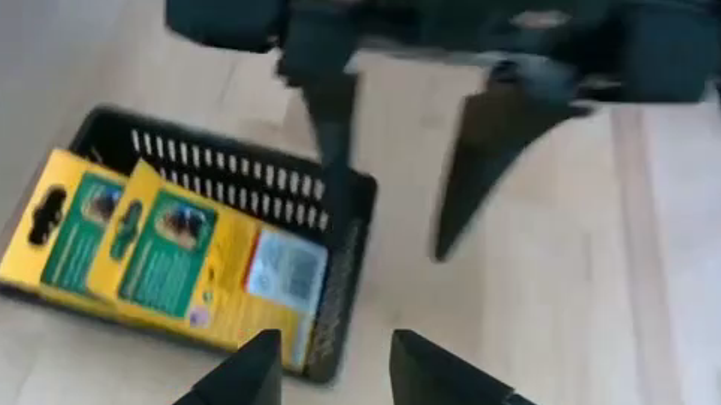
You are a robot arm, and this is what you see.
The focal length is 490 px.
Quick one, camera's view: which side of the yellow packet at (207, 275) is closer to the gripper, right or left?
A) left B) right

B)

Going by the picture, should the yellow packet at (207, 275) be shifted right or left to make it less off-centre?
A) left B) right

B)

